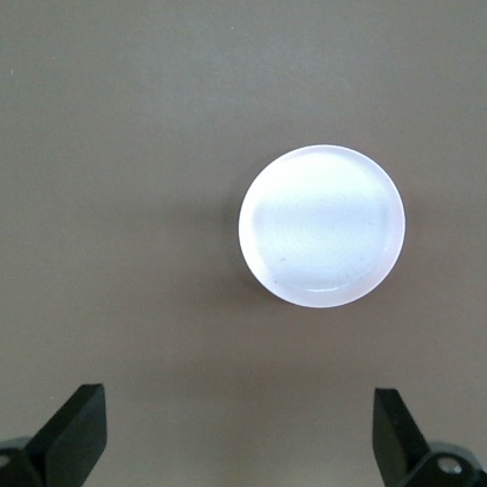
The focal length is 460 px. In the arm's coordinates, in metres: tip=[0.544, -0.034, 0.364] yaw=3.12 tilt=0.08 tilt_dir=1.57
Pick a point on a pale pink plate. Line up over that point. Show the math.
Pale pink plate: pixel (322, 223)
Going straight down, the gripper lands at: (260, 224)
Offset right in the image ≈ 0.070 m
Offset up in the image ≈ 0.000 m
Image right, in the arm's axes = (cos(yaw), sin(yaw)) = (cos(3.12), sin(3.12)) = (-1.000, 0.022)
Image up, in the arm's axes = (-sin(yaw), cos(yaw)) = (-0.022, -1.000)
Move = offset right · image right + offset up · image up = 0.070 · (-1.000, 0.022) + 0.000 · (-0.022, -1.000) = (-0.070, 0.002) m
Goal = tip + move = (0.544, -0.034) + (-0.070, 0.002) = (0.474, -0.032) m
Length of the move = √((-0.070)² + 0.002²) = 0.070 m
Lined up to begin with (within 0.02 m)? 0.070 ≥ 0.02, so no
